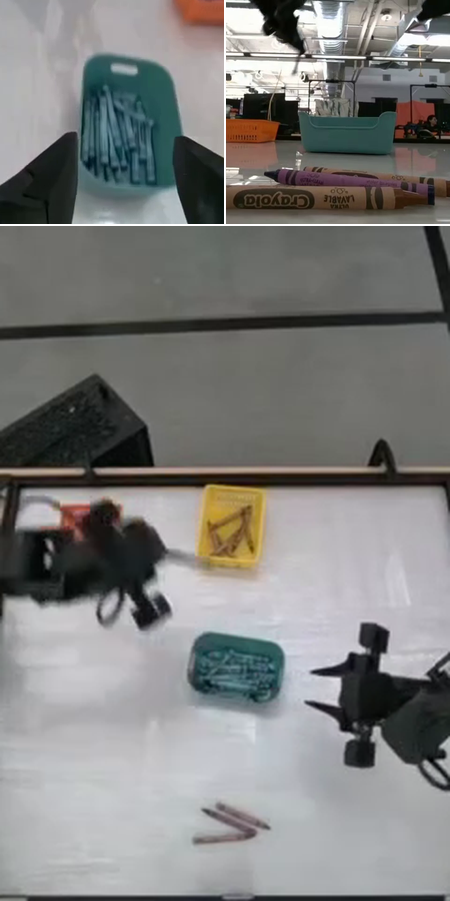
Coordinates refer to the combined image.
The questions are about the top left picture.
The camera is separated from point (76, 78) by 0.383 m.
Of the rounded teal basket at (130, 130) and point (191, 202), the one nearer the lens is point (191, 202).
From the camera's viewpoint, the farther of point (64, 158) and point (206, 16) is point (206, 16).
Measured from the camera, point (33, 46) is 0.396 m away.
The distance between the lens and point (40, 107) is 0.343 m.
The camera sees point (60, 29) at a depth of 0.428 m.
